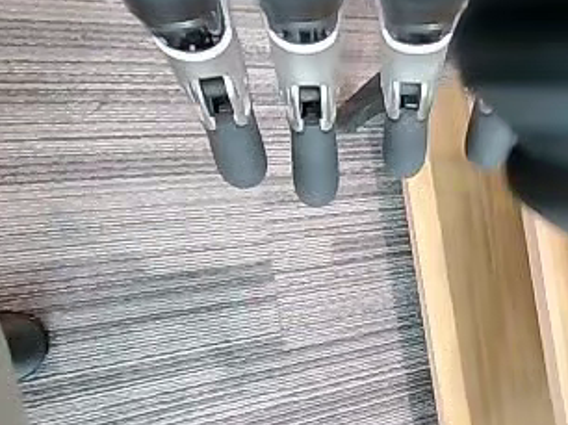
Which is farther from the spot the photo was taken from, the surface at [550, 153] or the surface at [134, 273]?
the surface at [134, 273]
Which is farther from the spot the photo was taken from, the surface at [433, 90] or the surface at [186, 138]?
the surface at [186, 138]
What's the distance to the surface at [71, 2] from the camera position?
around 56.6 centimetres
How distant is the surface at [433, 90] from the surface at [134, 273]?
around 45.4 centimetres
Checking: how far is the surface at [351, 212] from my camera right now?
around 62.9 centimetres
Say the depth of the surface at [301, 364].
around 58.7 centimetres
